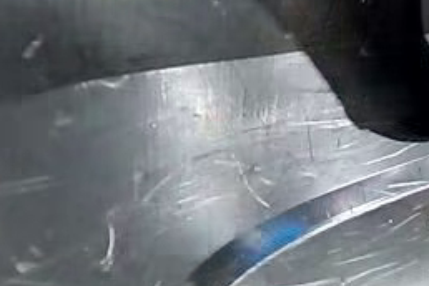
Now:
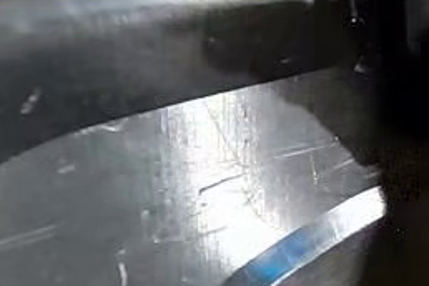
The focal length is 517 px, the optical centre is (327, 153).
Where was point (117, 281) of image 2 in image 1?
[105, 242]
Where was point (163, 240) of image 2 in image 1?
[154, 204]
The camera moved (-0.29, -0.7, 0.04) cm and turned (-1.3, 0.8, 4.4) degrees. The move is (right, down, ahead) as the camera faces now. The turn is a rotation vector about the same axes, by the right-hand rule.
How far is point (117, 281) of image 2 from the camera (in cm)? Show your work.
Match in image 1: (105, 242)
Lens distortion: small
Without the rotation = (105, 242) rotated by (1.3, -0.8, -4.4) degrees = (104, 248)
Parallax in y = 248 - 281 = -33 px
Pixels from centre = 248 - 153 = 95 px
Depth = (focal length * move down - pixels from centre * move ahead) / parallax = (517 * (-0.7) - 95 * 0.04) / (-33) = (-361.9 - 3.8) / (-33) = -365.7 / (-33) = 11.1 cm
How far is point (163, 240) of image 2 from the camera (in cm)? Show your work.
Match in image 1: (154, 204)
Lens distortion: small
Without the rotation = (154, 204) rotated by (1.3, -0.8, -4.4) degrees = (150, 206)
Parallax in y = 206 - 240 = -34 px
Pixels from centre = 206 - 153 = 53 px
Depth = (focal length * move down - pixels from centre * move ahead) / parallax = (517 * (-0.7) - 53 * 0.04) / (-34) = (-361.9 - 2.12) / (-34) = -364.02 / (-34) = 10.7 cm
